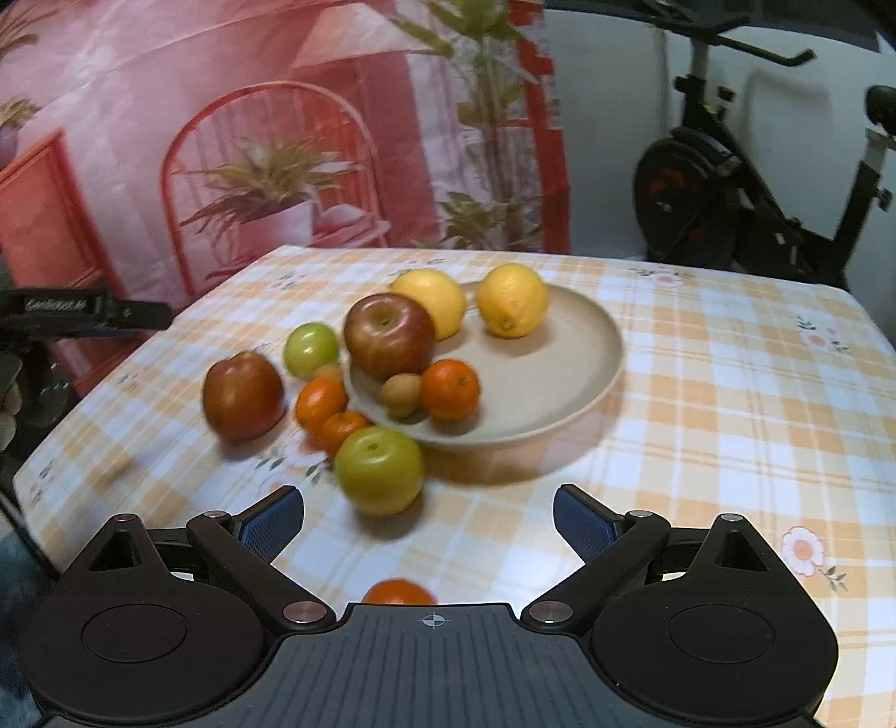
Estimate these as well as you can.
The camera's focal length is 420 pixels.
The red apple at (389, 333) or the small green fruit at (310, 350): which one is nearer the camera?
The red apple.

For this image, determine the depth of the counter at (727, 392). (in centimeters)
About 23.5cm.

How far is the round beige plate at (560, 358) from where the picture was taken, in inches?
About 11.4in.

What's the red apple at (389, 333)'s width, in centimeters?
About 6.0cm.

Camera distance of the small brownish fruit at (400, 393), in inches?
About 10.3in.

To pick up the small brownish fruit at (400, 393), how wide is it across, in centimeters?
About 2.6cm.

